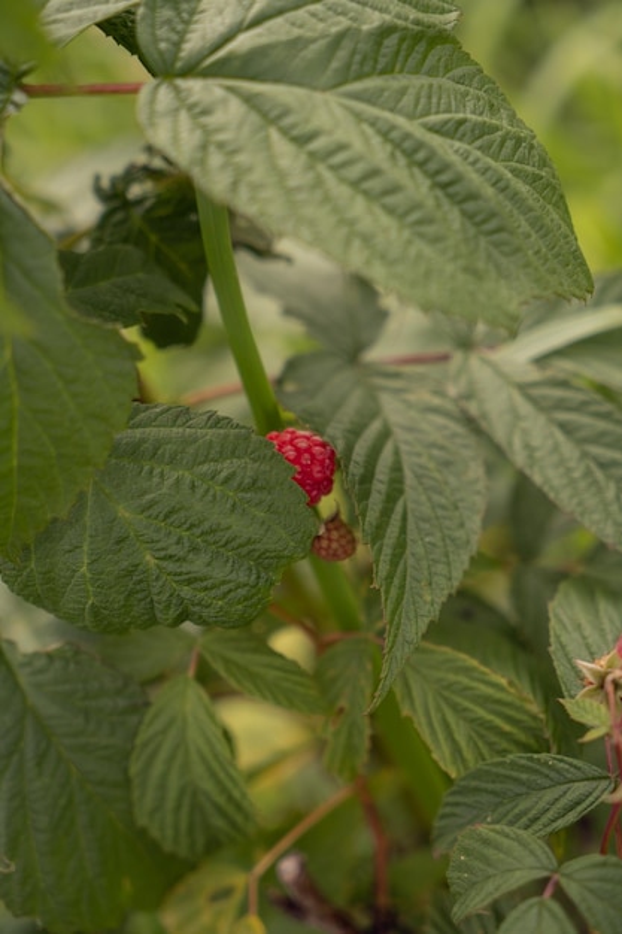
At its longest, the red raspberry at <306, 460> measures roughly 1.9 centimeters.
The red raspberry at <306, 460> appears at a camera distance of 38.8 centimeters.
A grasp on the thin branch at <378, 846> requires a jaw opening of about 0.5 centimeters.
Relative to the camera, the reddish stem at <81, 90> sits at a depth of 35.3 centimeters.
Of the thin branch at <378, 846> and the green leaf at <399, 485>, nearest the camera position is the green leaf.
